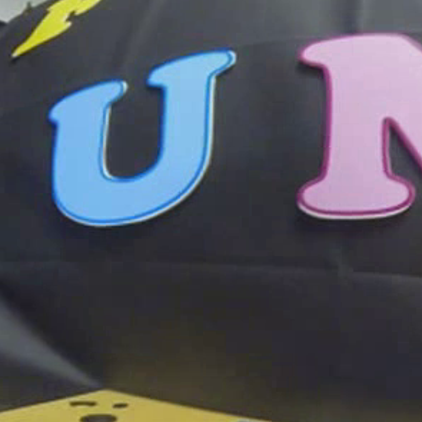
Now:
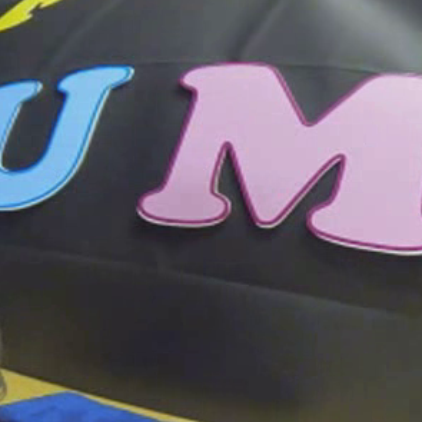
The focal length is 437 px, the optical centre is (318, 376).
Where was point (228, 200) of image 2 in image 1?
[410, 184]
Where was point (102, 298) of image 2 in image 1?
[271, 310]
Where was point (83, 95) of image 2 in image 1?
[184, 86]
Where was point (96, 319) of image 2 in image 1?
[267, 335]
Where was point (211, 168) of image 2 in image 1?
[377, 148]
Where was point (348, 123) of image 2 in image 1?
out of view
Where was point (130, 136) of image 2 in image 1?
[260, 125]
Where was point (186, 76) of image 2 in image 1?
[305, 52]
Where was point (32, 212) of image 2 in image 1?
[164, 221]
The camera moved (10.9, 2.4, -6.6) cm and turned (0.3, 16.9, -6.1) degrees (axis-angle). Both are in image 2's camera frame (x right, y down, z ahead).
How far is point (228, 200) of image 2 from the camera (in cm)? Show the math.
Match in image 1: (410, 184)
Lens distortion: too large to triangulate
Depth by eye ≈ 48.4 cm
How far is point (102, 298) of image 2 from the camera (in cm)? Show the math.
Match in image 1: (271, 310)
Lens distortion: too large to triangulate
Depth by eye ≈ 54.5 cm
